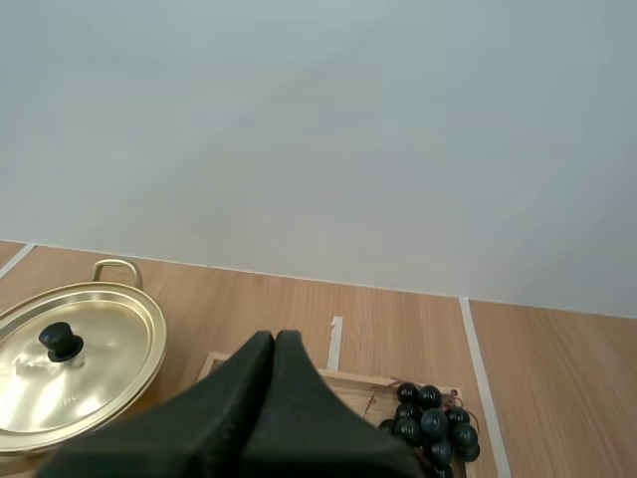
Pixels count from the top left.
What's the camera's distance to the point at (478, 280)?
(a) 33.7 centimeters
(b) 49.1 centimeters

b

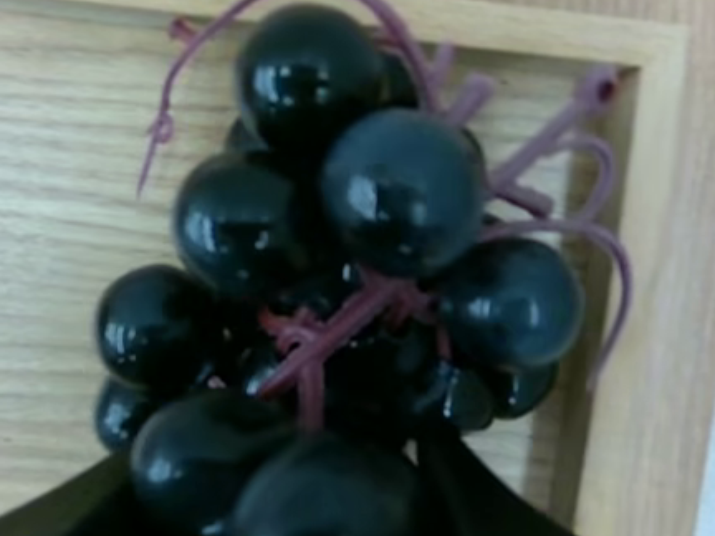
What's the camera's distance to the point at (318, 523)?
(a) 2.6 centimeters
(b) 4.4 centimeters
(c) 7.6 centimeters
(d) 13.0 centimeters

c

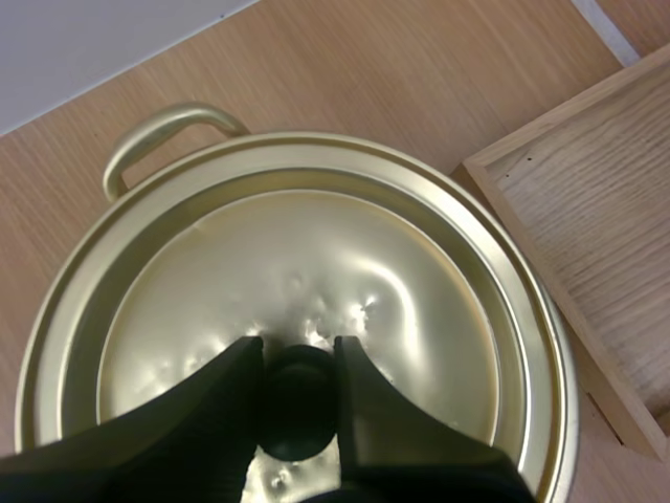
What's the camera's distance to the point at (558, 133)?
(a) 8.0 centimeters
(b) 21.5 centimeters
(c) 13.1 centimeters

b

